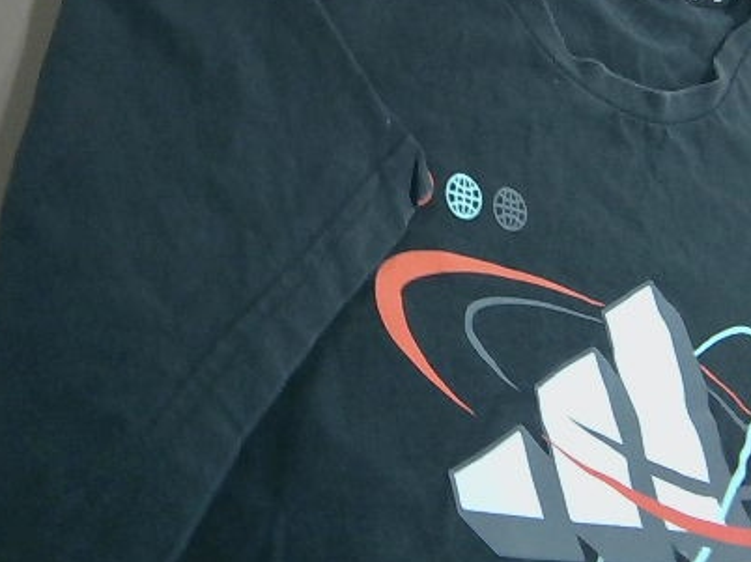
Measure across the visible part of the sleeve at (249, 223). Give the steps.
Actual span ~ 12.2 cm
Endpoints: (19, 153), (376, 263)
Span in the image = sqrt((376 - 19)**2 + (263 - 153)**2) = 374 px
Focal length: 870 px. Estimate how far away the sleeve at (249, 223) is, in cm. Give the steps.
Depth = focal length * actual span / span in the image = 870 * 12.2 / 374 = 28.4 cm
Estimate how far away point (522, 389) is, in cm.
32.8
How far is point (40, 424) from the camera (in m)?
0.224
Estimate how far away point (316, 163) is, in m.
0.299
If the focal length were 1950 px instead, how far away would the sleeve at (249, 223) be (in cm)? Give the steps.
Depth = focal length * actual span / span in the image = 1950 * 12.2 / 374 = 63.6 cm
